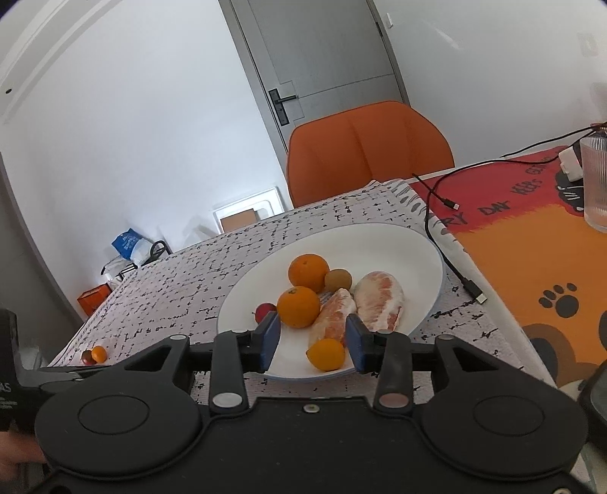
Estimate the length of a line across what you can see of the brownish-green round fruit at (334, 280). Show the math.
Real size ~ 2.7 cm
Endpoints: (324, 280), (352, 280)
Size in the image = 352 - 324 = 28 px
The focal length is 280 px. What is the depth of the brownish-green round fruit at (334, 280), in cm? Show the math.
Distance from the camera = focal length * real size / size in the image = 280 * 2.7 / 28 = 27.0 cm
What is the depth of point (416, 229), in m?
0.342
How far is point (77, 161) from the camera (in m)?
1.574
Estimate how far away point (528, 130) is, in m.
0.617
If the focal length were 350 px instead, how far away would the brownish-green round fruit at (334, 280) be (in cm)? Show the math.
Distance from the camera = focal length * real size / size in the image = 350 * 2.7 / 28 = 33.8 cm
